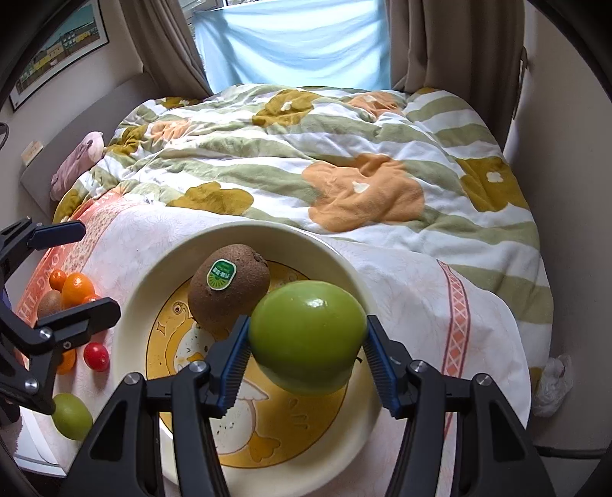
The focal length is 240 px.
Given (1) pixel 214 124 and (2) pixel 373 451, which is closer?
(2) pixel 373 451

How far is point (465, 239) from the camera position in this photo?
14.27 inches

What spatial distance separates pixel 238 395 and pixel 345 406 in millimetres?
69

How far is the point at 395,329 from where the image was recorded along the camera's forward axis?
0.151 meters

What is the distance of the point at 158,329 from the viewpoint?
0.163m

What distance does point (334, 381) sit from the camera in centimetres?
8.6

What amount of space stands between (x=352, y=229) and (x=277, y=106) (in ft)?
1.937

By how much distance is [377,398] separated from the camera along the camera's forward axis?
10.0 centimetres

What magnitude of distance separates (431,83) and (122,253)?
1.059 m

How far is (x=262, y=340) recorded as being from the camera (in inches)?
3.60

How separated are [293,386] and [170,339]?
0.127 meters

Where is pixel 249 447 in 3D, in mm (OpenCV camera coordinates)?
(-37, 119, 112)

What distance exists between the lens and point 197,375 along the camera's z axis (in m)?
0.068

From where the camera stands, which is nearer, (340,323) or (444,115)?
(340,323)

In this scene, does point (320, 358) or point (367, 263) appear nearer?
point (320, 358)

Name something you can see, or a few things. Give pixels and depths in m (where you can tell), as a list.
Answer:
- plate (134, 325): 0.149 m
- tomato (96, 356)
- kiwi (230, 287): 0.137 m
- green apple (308, 337): 0.083 m

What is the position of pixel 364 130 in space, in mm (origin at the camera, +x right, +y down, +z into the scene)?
(153, -346, 540)

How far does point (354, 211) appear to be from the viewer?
0.442 m
